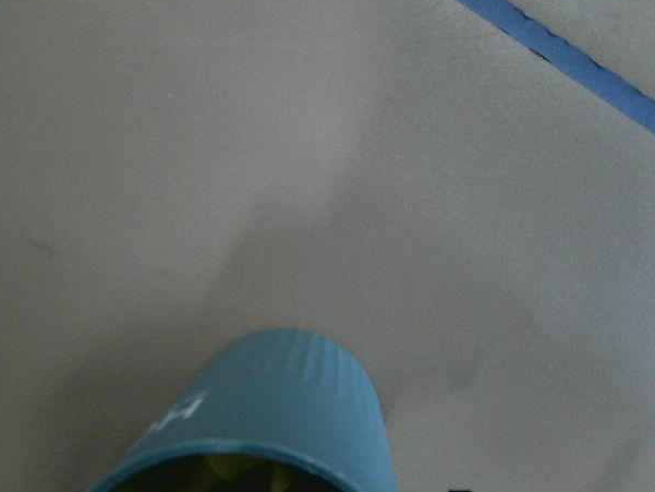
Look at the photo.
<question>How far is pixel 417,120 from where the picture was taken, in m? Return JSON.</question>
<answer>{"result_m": 0.191}</answer>
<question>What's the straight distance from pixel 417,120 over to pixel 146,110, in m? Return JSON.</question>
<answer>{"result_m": 0.104}</answer>
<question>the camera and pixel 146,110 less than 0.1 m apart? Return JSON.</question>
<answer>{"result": false}</answer>
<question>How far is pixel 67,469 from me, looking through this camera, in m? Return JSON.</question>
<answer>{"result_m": 0.210}</answer>
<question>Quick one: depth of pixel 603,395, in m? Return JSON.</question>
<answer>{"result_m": 0.200}</answer>
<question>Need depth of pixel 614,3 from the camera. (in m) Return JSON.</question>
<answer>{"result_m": 0.184}</answer>
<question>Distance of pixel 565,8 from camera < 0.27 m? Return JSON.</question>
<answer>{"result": true}</answer>
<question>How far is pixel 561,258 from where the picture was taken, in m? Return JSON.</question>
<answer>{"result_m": 0.195}</answer>
